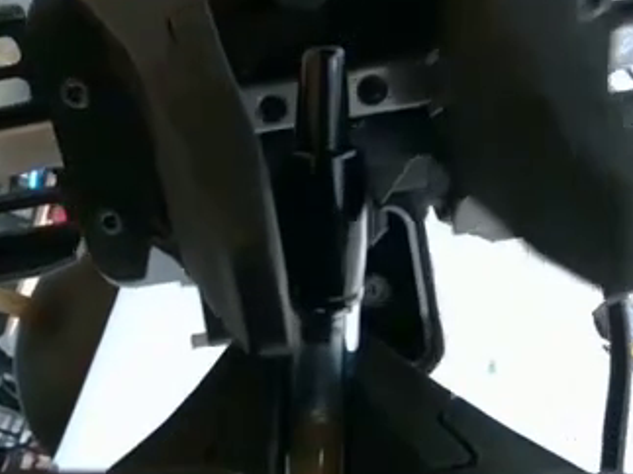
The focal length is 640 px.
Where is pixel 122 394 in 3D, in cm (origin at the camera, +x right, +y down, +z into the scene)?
(-11.0, 8.9, 34.6)

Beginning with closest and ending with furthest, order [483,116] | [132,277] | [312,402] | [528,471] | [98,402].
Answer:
[528,471] → [312,402] → [483,116] → [132,277] → [98,402]

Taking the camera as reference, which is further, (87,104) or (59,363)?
(59,363)

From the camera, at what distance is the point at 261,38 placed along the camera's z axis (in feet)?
0.42

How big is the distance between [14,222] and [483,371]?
3.55 meters

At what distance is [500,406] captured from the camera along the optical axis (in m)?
3.30

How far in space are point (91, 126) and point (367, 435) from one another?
0.254 ft

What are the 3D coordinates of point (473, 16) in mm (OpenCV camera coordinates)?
(24, -35, 103)

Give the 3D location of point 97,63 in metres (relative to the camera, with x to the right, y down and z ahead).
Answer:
(-0.040, -0.032, 0.110)

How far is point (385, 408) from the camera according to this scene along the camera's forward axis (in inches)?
2.84

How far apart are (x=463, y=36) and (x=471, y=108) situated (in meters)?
0.01

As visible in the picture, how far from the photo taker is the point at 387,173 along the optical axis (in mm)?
143

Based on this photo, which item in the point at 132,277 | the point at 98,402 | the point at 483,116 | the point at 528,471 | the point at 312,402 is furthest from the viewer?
the point at 98,402

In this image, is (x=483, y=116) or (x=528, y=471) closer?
(x=528, y=471)

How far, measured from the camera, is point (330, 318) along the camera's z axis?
0.09 m

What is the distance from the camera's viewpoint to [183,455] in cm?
5.9

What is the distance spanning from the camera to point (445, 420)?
0.07 meters

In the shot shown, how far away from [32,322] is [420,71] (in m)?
0.32

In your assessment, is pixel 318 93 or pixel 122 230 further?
pixel 122 230

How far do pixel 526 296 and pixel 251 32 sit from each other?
138.47 inches

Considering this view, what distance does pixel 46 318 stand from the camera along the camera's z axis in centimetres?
36.2

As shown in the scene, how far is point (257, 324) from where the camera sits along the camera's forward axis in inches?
3.18
